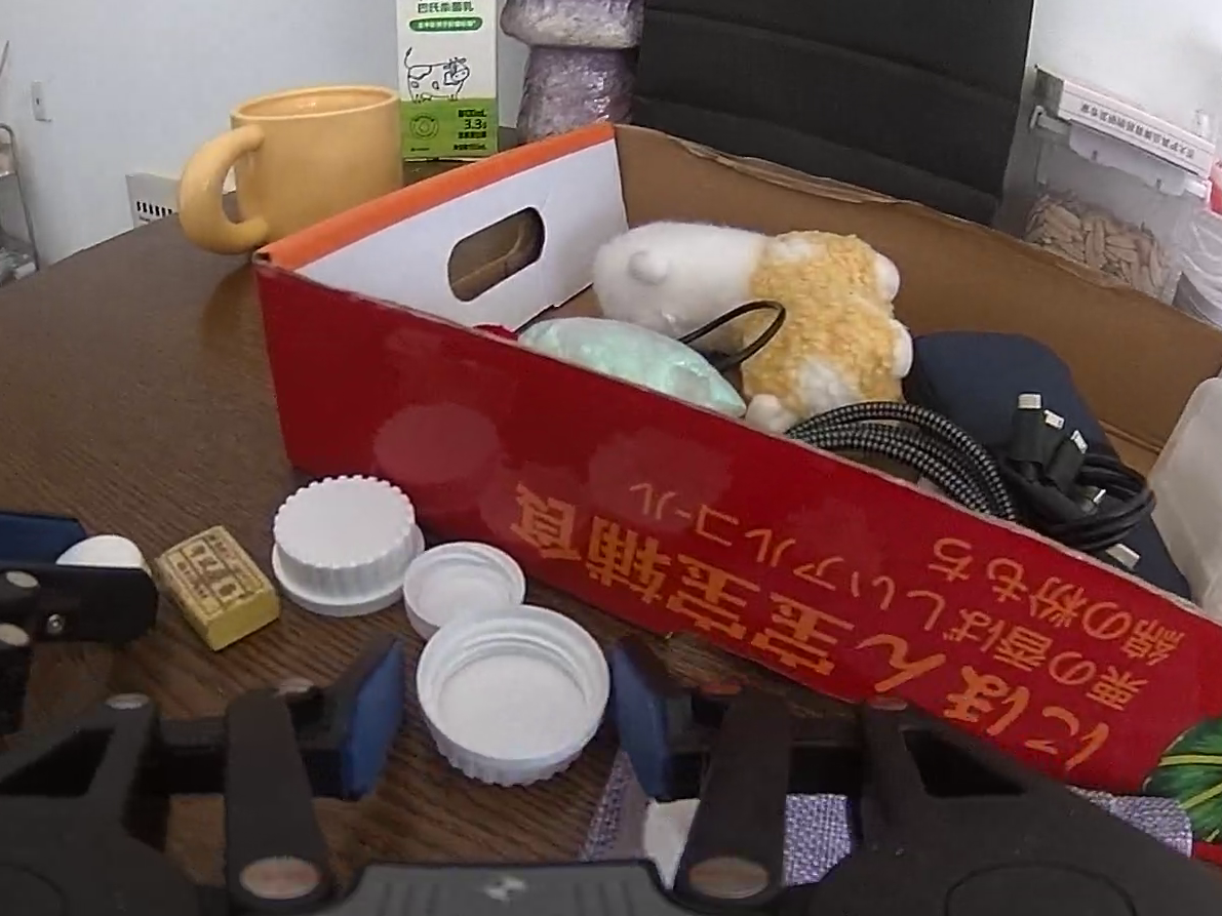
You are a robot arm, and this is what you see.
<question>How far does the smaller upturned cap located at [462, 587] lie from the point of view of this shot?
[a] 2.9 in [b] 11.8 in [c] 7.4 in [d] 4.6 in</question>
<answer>c</answer>
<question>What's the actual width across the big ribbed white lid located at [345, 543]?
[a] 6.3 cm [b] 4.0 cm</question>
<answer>b</answer>
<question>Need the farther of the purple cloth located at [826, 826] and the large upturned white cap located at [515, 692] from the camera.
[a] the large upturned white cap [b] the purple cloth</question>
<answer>a</answer>
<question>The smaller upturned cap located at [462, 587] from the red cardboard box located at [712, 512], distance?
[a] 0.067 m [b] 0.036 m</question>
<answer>a</answer>
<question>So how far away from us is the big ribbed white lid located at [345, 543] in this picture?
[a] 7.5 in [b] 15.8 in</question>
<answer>a</answer>
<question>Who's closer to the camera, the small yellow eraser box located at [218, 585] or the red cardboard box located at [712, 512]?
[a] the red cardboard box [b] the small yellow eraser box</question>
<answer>a</answer>
